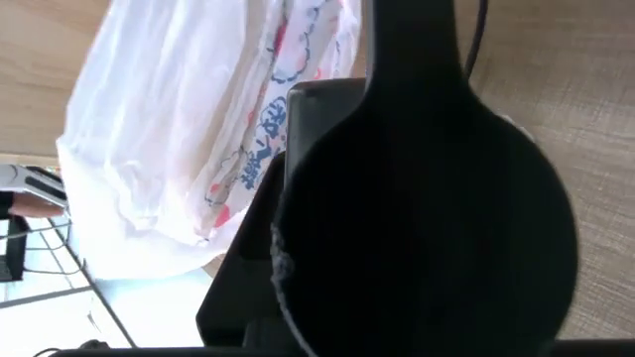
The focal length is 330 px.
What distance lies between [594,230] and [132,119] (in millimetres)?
360

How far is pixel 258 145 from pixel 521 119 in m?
0.23

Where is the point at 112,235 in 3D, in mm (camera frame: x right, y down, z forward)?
(-190, 55, 300)

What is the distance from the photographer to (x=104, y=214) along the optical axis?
11.67 inches

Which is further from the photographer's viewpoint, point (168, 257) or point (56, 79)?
point (56, 79)

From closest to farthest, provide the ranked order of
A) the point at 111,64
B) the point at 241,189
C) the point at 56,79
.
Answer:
1. the point at 111,64
2. the point at 241,189
3. the point at 56,79

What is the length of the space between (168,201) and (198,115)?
0.11 meters

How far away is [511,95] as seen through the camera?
195 mm

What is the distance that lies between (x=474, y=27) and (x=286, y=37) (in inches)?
6.69

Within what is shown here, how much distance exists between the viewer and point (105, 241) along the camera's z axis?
0.29 m

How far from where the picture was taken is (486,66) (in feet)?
0.67

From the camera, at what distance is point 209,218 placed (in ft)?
1.18

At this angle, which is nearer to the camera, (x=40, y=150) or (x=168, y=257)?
(x=168, y=257)

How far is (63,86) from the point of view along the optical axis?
21.96 inches

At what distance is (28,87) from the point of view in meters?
0.53

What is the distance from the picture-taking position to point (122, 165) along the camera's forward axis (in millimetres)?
327

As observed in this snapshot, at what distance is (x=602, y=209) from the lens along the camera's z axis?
0.17 metres

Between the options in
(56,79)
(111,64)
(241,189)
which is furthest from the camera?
(56,79)

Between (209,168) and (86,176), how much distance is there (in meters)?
0.12

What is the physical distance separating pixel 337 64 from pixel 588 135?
0.15 metres

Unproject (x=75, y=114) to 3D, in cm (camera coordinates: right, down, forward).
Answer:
(-20.3, -5.2, 27.1)

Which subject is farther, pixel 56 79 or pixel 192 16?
pixel 56 79

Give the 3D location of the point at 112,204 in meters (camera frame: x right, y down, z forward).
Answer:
(-0.195, 0.027, 0.308)
